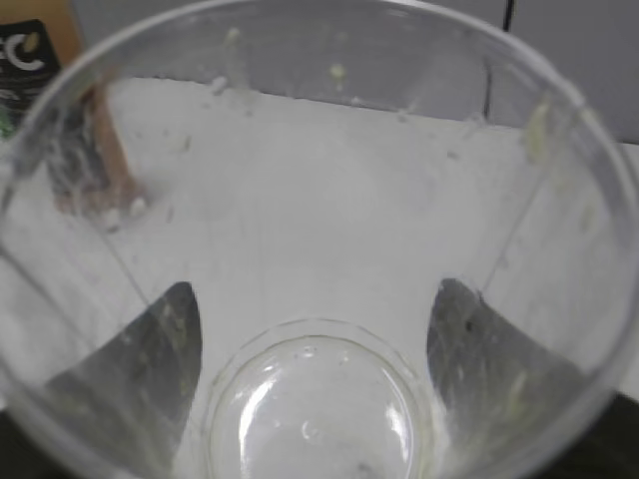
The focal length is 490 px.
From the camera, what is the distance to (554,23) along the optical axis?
0.32 metres

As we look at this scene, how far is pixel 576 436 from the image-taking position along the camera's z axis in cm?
6.4

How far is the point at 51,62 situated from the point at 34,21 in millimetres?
19

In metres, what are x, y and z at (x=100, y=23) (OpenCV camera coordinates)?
(-0.206, -0.184, 0.459)

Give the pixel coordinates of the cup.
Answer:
(299, 250)

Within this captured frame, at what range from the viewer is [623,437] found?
0.202ft

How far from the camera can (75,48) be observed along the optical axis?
0.819ft

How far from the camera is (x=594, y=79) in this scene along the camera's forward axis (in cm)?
33.4

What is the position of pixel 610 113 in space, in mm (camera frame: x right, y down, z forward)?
(200, -75, 343)

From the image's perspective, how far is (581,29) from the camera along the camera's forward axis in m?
0.32

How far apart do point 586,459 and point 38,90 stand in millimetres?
270

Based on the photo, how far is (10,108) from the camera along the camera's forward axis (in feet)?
0.83

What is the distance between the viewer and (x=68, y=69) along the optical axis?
232 mm
